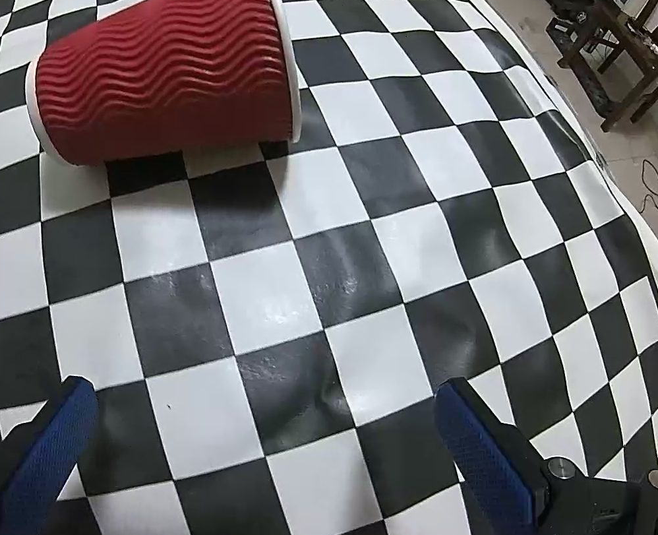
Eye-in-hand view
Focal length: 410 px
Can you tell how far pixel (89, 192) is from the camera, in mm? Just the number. 167
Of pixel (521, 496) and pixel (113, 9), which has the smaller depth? pixel (521, 496)
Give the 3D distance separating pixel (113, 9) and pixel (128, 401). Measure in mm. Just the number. 253
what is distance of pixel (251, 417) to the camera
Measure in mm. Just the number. 151
